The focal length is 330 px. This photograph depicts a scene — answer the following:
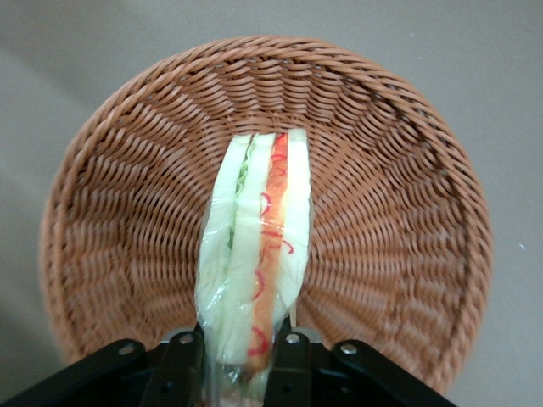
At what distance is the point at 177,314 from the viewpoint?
0.255 m

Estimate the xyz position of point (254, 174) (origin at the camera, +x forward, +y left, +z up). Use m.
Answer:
(0.163, 0.009, 0.017)

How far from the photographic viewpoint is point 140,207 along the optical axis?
25.0 centimetres

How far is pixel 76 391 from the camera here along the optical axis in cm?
9.1

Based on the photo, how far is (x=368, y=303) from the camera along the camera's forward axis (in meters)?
0.257

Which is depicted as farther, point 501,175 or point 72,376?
point 501,175

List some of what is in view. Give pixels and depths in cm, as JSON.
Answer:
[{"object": "sandwich", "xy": [254, 254], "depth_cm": 14.3}]

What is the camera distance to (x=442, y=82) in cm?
26.0

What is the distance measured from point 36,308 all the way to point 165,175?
0.157 meters

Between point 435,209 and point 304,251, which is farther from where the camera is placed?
point 435,209

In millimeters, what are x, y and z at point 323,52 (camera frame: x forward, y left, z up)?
(201, -31, 95)

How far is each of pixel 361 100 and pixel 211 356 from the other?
0.578 ft

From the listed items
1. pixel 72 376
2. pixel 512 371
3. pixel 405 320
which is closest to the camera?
pixel 72 376

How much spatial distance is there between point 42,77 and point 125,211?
0.124 metres

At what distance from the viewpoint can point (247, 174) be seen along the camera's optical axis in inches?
6.45

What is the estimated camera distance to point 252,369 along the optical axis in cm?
12.6

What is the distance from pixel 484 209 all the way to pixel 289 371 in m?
0.181

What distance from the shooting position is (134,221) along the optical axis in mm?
252
